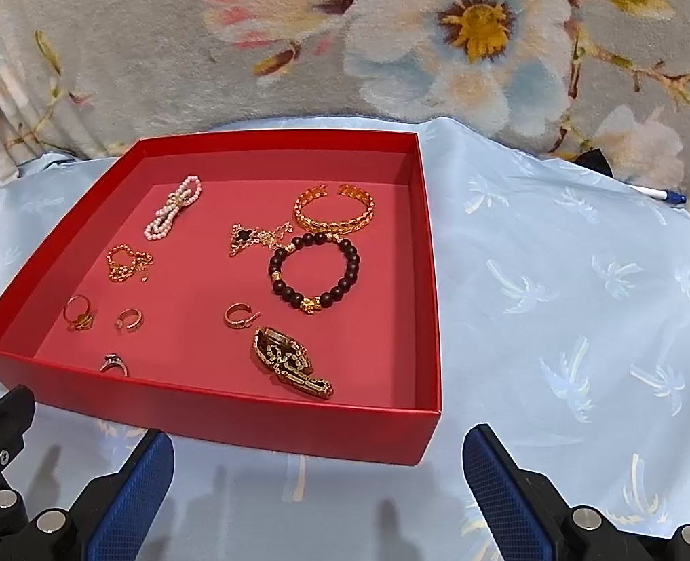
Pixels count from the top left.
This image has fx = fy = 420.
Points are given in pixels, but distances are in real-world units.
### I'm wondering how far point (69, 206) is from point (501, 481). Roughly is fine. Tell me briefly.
Straight line: 43 cm.

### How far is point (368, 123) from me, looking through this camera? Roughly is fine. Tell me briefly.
Looks like 41 cm.

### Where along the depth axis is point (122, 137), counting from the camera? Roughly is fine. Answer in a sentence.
It's roughly 45 cm from the lens.

